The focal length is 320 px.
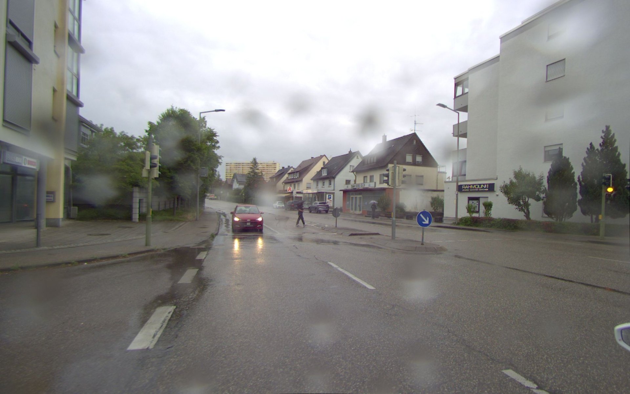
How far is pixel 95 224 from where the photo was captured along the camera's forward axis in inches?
588

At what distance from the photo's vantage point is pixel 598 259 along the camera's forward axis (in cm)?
926

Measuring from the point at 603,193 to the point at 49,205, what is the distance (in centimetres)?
2848

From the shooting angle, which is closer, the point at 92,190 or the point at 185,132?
the point at 92,190

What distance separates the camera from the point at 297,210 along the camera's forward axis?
22.9 metres

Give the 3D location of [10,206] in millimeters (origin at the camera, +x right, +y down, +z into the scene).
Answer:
(-13672, 306, 14387)

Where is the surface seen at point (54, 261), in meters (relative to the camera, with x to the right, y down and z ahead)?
(-5.97, 1.36, 7.33)

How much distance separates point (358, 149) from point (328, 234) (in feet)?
151

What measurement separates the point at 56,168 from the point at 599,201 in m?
25.5

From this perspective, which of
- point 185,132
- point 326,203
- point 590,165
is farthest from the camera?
point 326,203

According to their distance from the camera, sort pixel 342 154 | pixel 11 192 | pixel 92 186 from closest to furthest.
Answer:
pixel 11 192
pixel 92 186
pixel 342 154

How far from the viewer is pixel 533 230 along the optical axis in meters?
17.6

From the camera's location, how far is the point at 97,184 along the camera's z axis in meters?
18.4

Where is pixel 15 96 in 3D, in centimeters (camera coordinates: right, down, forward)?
(-974, -319, 1042)

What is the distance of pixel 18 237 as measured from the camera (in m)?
10.0

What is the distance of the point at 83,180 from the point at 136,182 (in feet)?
10.1

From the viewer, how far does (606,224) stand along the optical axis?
17413 millimetres

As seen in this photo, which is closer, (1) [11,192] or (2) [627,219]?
(1) [11,192]

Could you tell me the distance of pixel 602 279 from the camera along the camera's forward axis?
678 centimetres

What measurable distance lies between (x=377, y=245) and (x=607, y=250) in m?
7.72

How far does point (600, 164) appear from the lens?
702 inches

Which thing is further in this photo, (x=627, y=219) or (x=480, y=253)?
(x=627, y=219)

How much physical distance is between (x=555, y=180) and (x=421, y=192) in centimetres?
2160
